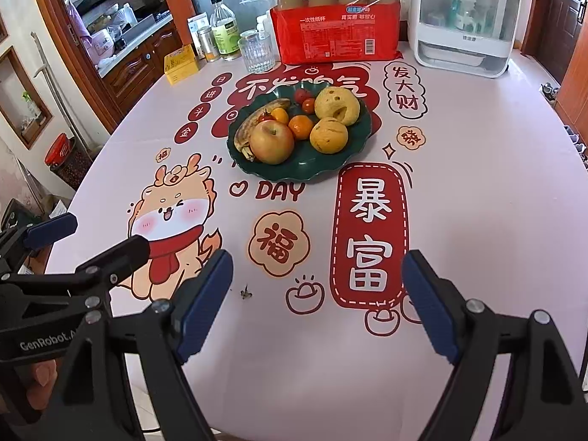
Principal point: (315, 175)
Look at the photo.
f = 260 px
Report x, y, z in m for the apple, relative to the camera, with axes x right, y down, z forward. [-0.063, -0.056, 0.354]
